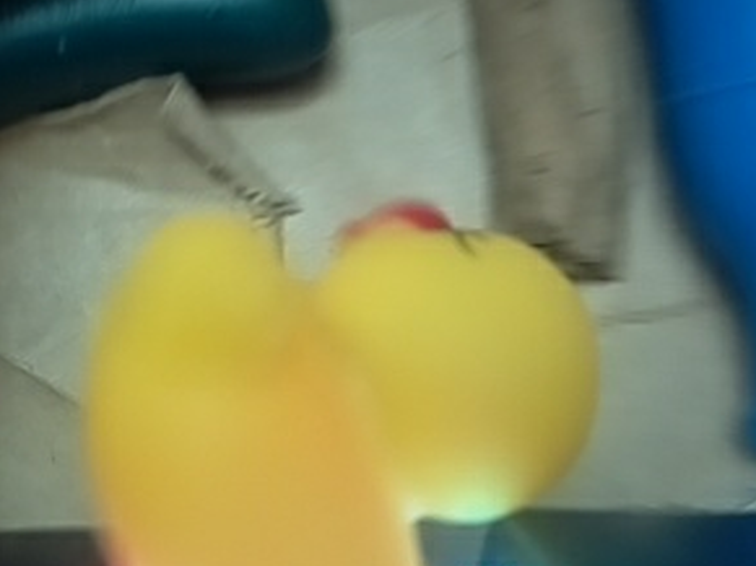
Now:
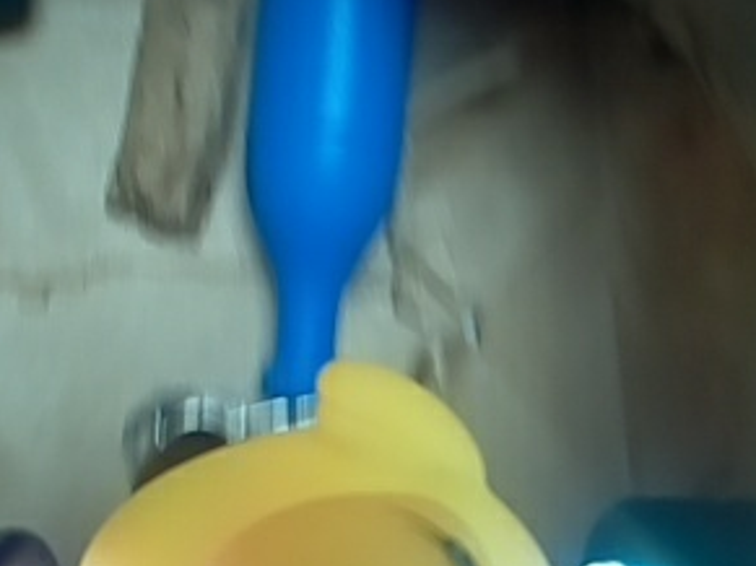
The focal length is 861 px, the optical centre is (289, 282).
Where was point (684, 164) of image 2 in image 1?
out of view
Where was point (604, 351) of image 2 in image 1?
out of view
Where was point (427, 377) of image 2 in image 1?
out of view
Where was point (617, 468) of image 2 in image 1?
out of view
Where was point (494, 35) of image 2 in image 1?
out of view
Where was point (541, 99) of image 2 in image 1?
out of view
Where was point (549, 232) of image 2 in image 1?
out of view
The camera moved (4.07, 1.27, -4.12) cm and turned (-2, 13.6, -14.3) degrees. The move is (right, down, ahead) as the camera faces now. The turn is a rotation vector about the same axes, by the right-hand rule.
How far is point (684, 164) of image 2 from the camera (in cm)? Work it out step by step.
Same point in image 1: out of view, so can't triangulate
Depth by eye ≈ 19.5 cm
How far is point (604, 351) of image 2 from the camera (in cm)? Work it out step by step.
Same point in image 1: out of view, so can't triangulate
Depth by eye ≈ 20.5 cm
